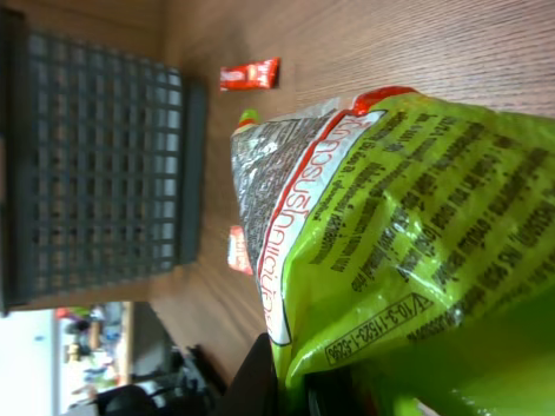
How long is the grey basket please? Answer in a sentence.
I make the grey basket about 34.7cm.
